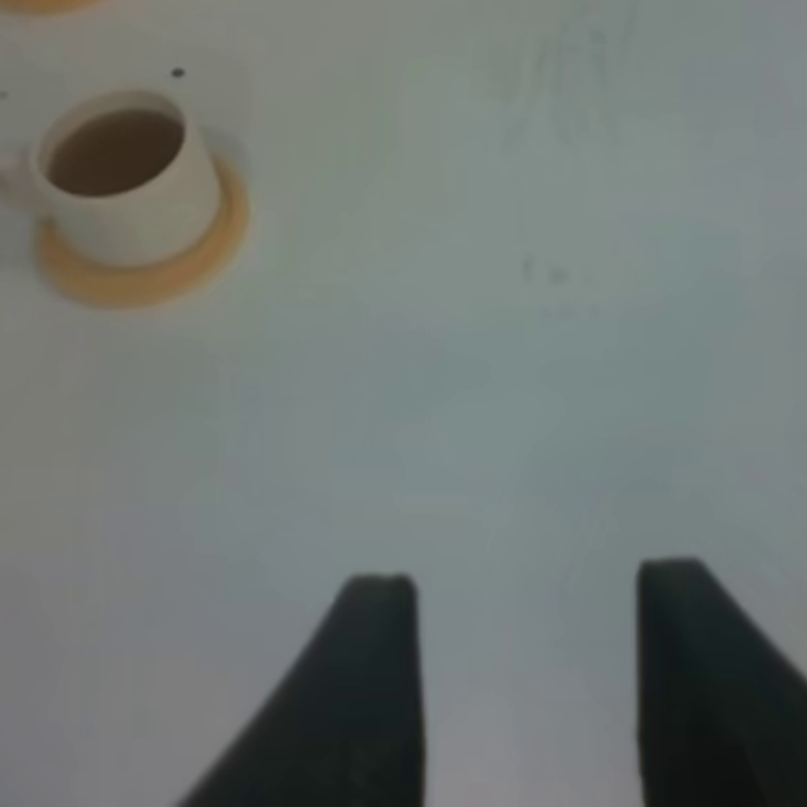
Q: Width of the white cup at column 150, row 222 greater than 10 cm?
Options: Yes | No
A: No
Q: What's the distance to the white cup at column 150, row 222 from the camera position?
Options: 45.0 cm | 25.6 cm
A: 45.0 cm
